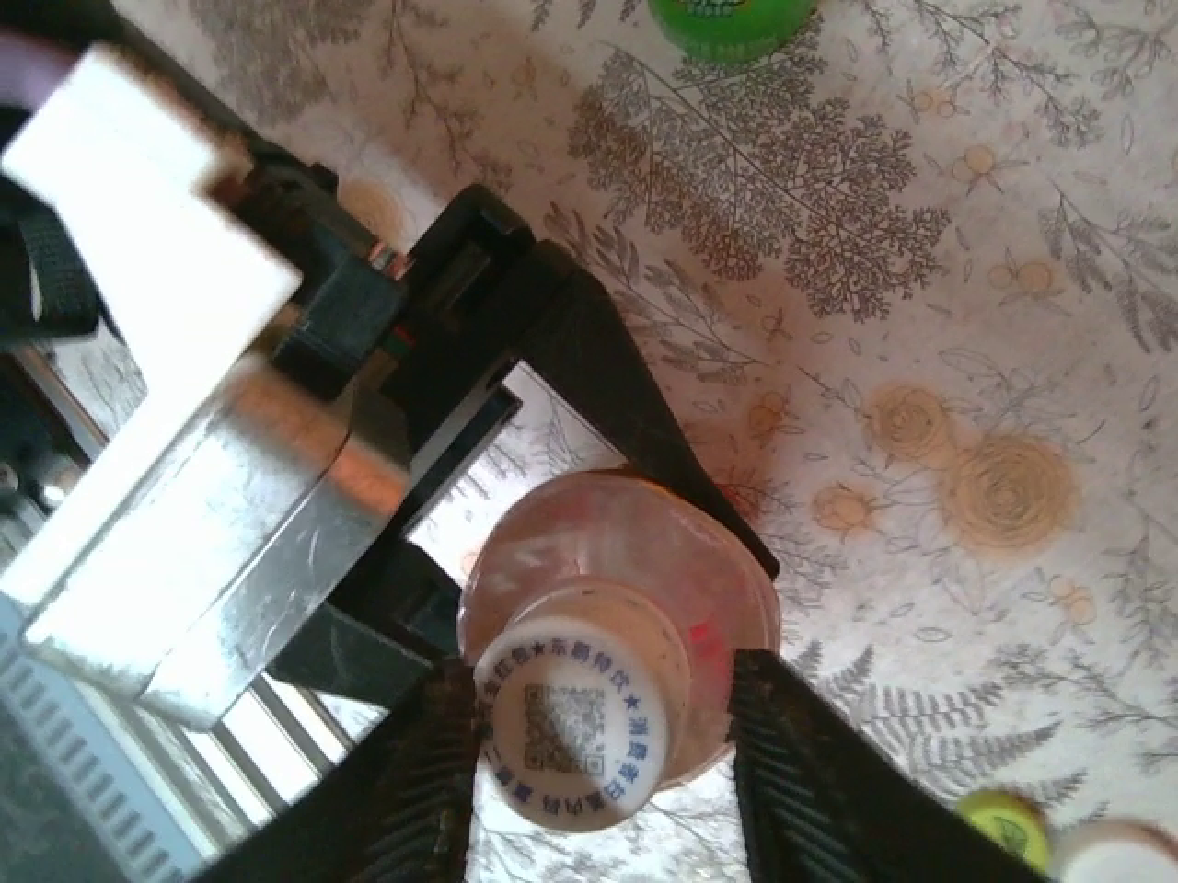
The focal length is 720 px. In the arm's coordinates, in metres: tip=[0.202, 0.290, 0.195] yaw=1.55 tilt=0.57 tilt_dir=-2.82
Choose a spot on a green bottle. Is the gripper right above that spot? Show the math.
Green bottle: at (729, 32)
Going straight down, the gripper lands at: (606, 688)
Offset right in the image: about 0.016 m
Offset up in the image: about 0.187 m
Image right, in the arm's axes = (cos(yaw), sin(yaw)) = (cos(1.55), sin(1.55)) = (0.021, 1.000)
Image up, in the arm's axes = (-sin(yaw), cos(yaw)) = (-1.000, 0.021)
Move = offset right * image right + offset up * image up = 0.016 * (0.021, 1.000) + 0.187 * (-1.000, 0.021) = (-0.187, 0.020) m
Goal = tip + move = (0.202, 0.290) + (-0.187, 0.020) = (0.015, 0.310) m
Length of the move = sqrt((-0.187)^2 + 0.020^2) = 0.188 m
Lined up (within 0.02 m)? 0.188 >= 0.02, so no
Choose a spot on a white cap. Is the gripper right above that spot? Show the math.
White cap: at (575, 703)
Going straight down, the gripper lands at: (606, 688)
Offset right in the image: about -0.004 m
Offset up in the image: about 0.000 m
Image right, in the arm's axes = (cos(yaw), sin(yaw)) = (cos(1.55), sin(1.55)) = (0.021, 1.000)
Image up, in the arm's axes = (-sin(yaw), cos(yaw)) = (-1.000, 0.021)
Move = offset right * image right + offset up * image up = -0.004 * (0.021, 1.000) + 0.000 * (-1.000, 0.021) = (0.000, -0.004) m
Goal = tip + move = (0.202, 0.290) + (0.000, -0.004) = (0.202, 0.286) m
Length of the move = sqrt(0.000^2 + (-0.004)^2) = 0.004 m
Lined up (within 0.02 m)? 0.004 < 0.02, so yes
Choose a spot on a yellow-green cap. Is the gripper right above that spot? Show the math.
Yellow-green cap: at (1004, 817)
Going straight down, the gripper lands at: (606, 688)
Offset right in the image: about 0.099 m
Offset up in the image: about -0.088 m
Image right, in the arm's axes = (cos(yaw), sin(yaw)) = (cos(1.55), sin(1.55)) = (0.021, 1.000)
Image up, in the arm's axes = (-sin(yaw), cos(yaw)) = (-1.000, 0.021)
Move = offset right * image right + offset up * image up = 0.099 * (0.021, 1.000) + (-0.088) * (-1.000, 0.021) = (0.090, 0.097) m
Goal = tip + move = (0.202, 0.290) + (0.090, 0.097) = (0.292, 0.387) m
Length of the move = sqrt(0.090^2 + 0.097^2) = 0.132 m
Lined up (within 0.02 m)? 0.132 >= 0.02, so no
